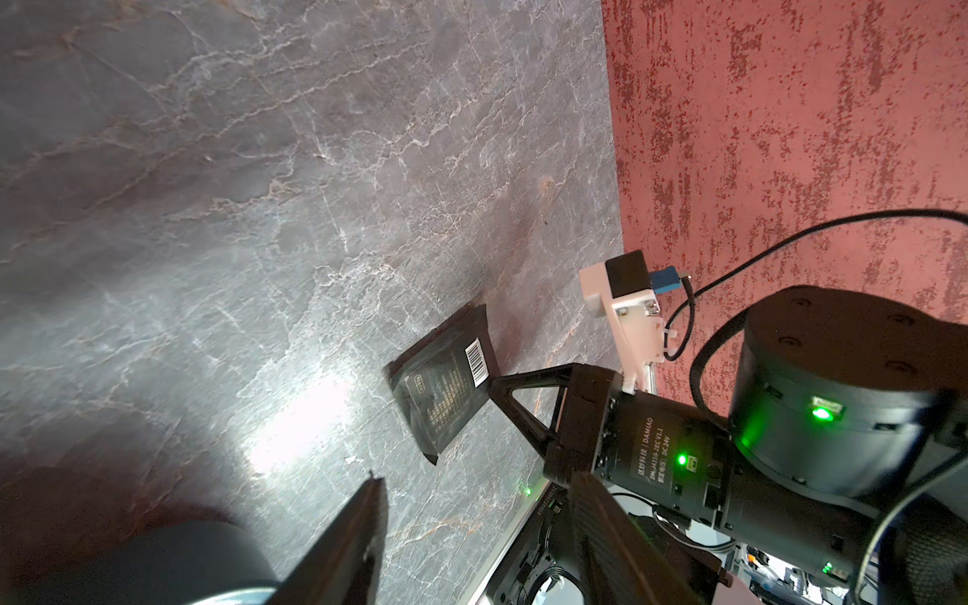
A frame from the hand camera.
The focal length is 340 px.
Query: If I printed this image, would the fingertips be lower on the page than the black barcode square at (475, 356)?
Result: yes
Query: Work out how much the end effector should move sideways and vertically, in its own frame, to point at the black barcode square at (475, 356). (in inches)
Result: left by 0.1; down by 2.6
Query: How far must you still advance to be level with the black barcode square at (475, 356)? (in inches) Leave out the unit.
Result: 6.0
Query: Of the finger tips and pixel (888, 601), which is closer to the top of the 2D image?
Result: the finger tips
